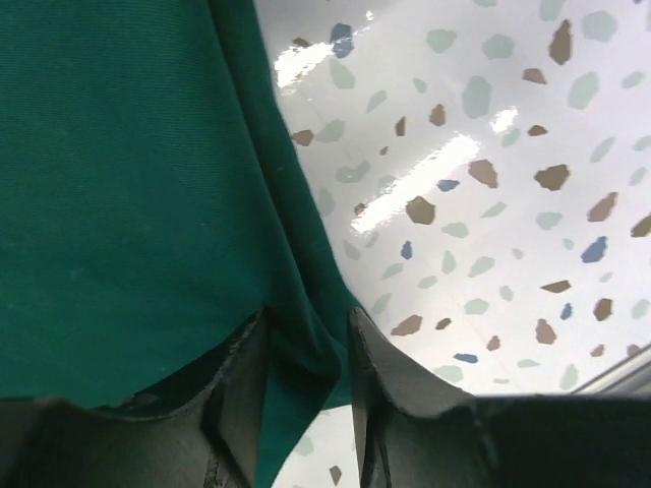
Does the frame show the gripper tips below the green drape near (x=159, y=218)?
yes
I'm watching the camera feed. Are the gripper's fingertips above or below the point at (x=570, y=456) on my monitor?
above
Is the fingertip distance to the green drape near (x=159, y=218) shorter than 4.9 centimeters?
no
